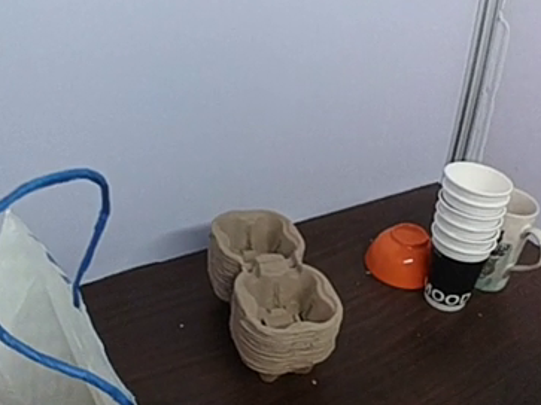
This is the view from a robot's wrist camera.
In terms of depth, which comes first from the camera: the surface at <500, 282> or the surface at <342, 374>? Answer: For the surface at <500, 282> versus the surface at <342, 374>, closer to the camera is the surface at <342, 374>.
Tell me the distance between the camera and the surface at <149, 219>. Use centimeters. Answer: From the viewpoint of this photo, the surface at <149, 219> is 69.1 centimeters away.
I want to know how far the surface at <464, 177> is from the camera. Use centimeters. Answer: The camera sees the surface at <464, 177> at a depth of 59.1 centimeters.
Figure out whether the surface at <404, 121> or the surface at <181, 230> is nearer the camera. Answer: Between the surface at <181, 230> and the surface at <404, 121>, the one more in the foreground is the surface at <181, 230>.
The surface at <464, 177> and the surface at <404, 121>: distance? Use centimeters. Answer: The surface at <464, 177> and the surface at <404, 121> sit about 30.0 centimeters from each other.
